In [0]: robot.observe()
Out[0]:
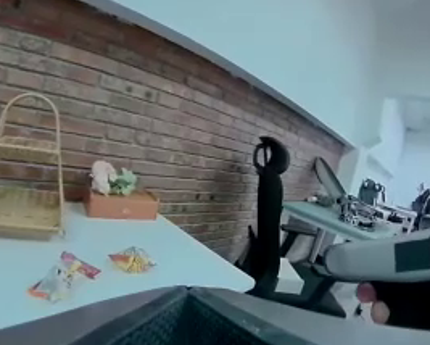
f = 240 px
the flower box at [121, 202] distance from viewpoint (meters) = 0.746
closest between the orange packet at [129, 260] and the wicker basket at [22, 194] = orange packet
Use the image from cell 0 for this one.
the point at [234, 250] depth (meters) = 1.572
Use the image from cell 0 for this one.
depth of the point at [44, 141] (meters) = 0.603
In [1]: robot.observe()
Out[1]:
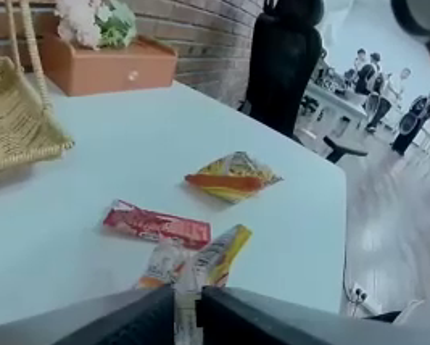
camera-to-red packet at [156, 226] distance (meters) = 0.197
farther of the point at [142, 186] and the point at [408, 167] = point at [408, 167]
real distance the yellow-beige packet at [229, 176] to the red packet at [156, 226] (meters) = 0.096
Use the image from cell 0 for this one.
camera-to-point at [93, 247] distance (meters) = 0.537
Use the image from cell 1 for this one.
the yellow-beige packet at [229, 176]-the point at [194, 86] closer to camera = yellow-beige packet at [229, 176]
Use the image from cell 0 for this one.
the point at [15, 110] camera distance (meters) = 0.580
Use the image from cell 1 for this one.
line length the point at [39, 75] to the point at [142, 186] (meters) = 0.150
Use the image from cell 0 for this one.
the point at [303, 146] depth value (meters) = 1.911
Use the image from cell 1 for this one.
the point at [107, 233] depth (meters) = 0.185
